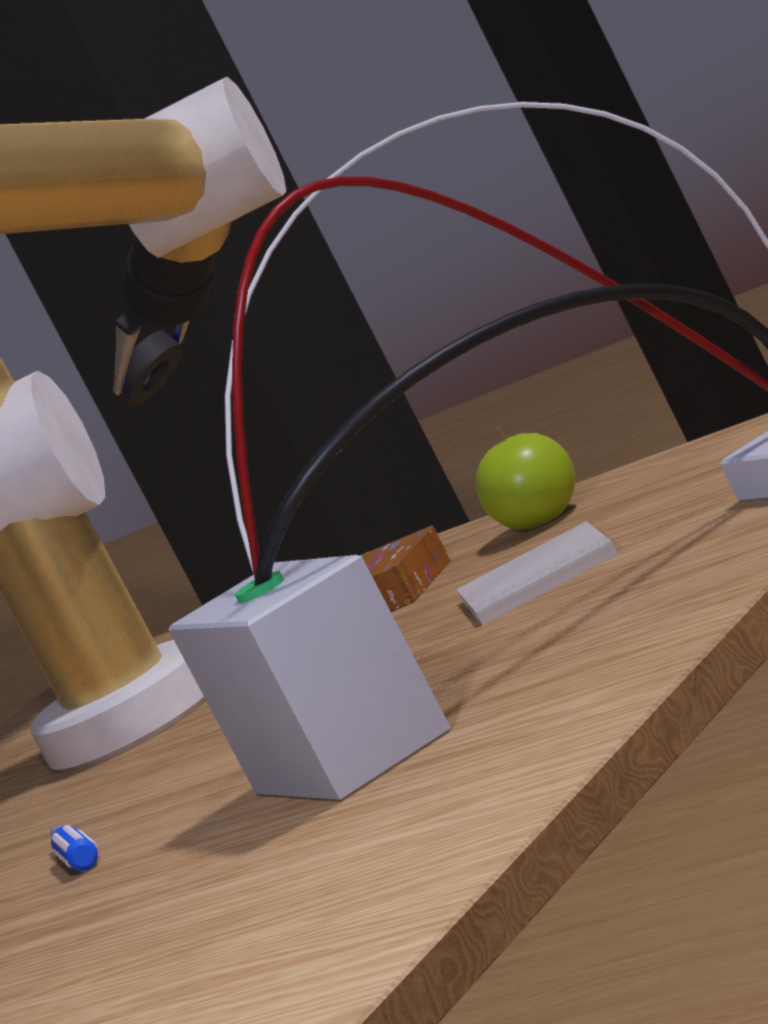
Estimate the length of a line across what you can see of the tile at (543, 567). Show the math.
True size ≈ 9.6 cm
Edges: (468, 608), (604, 536)
Size in the image = √((604 − 468)² + (608 − 536)²) = 154 px
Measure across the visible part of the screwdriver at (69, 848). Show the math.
True size ≈ 2.0 cm
Edges: (61, 858), (84, 833)
Size in the image = √((84 − 61)² + (858 − 833)²) = 34 px
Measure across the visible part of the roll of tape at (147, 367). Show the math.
True size ≈ 6.4 cm
Edges: (123, 398), (171, 338)
Size in the image = √((171 − 123)² + (398 − 338)²) = 77 px
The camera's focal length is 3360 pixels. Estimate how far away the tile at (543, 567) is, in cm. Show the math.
Distance = focal length × true size / size in the image = 3360 × 9.6 / 154 = 209.5 cm
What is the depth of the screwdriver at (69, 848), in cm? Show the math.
Distance = focal length × true size / size in the image = 3360 × 2.0 / 34 = 197.6 cm
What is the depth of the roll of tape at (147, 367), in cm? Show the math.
Distance = focal length × true size / size in the image = 3360 × 6.4 / 77 = 279.3 cm
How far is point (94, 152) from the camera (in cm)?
237.8
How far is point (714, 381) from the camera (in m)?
4.410
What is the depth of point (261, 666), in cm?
181.3
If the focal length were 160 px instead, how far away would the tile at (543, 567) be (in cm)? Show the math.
Distance = focal length × true size / size in the image = 160 × 9.6 / 154 = 10.0 cm
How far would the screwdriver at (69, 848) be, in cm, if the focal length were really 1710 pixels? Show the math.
Distance = focal length × true size / size in the image = 1710 × 2.0 / 34 = 100.6 cm
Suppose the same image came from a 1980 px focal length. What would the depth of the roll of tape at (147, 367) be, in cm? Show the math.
Distance = focal length × true size / size in the image = 1980 × 6.4 / 77 = 164.6 cm
